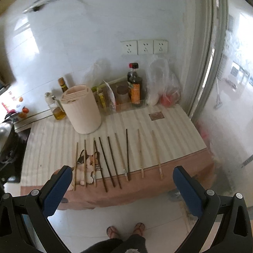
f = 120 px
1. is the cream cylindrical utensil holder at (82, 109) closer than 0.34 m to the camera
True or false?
false
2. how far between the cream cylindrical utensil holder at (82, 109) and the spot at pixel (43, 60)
The distance is about 0.364 m.
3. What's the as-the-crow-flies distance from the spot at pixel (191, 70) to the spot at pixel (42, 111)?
My estimate is 0.940 m.
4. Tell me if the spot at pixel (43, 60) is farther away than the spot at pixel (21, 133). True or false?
false
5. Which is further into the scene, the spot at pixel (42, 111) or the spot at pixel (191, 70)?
I think the spot at pixel (42, 111).
